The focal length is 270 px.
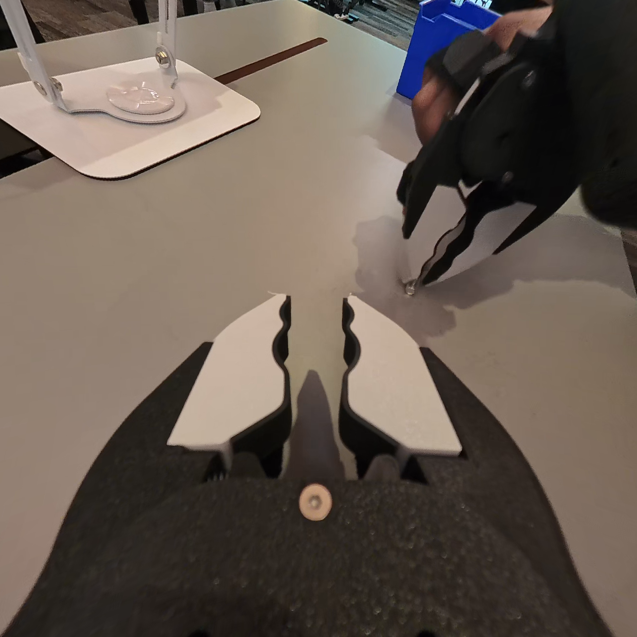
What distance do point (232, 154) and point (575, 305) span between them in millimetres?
400

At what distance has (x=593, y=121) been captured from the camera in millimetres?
85

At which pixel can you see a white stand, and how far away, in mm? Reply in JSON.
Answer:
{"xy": [131, 113], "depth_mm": 272}

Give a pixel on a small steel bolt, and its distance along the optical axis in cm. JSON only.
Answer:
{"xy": [410, 288], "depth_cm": 24.0}

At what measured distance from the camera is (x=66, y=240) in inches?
7.75

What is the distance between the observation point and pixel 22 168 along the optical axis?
0.23 meters

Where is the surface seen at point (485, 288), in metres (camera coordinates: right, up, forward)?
(0.167, 0.030, 0.267)

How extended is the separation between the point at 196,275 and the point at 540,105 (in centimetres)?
22.2

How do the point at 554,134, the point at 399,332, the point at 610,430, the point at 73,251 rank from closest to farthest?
the point at 399,332, the point at 554,134, the point at 73,251, the point at 610,430

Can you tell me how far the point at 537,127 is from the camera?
129 millimetres

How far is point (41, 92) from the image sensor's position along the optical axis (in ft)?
0.80

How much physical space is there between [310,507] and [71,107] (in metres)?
0.40

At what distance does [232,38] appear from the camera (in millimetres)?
436

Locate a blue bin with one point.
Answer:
(434,44)

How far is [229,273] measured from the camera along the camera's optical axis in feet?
0.70

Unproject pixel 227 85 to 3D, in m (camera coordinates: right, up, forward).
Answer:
(-0.122, 0.315, 0.360)

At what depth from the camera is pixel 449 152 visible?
14.3cm

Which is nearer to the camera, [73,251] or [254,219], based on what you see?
[73,251]

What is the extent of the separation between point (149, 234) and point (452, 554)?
256 mm

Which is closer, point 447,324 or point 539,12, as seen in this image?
point 539,12
